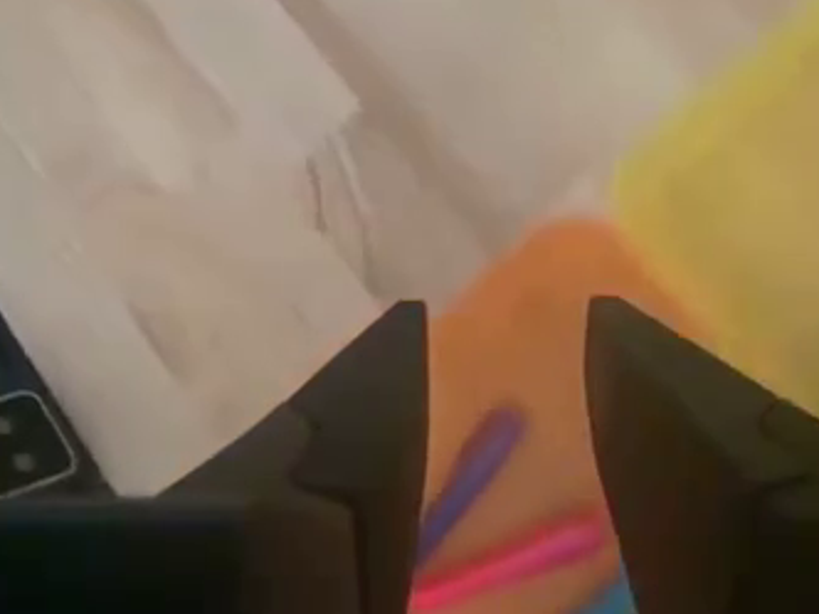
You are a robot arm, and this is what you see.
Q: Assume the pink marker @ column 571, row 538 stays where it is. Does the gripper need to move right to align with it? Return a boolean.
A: true
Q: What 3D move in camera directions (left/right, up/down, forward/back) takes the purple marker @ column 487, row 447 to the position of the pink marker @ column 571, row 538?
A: 2.8 centimetres to the right; 2.8 centimetres down; 1.4 centimetres back
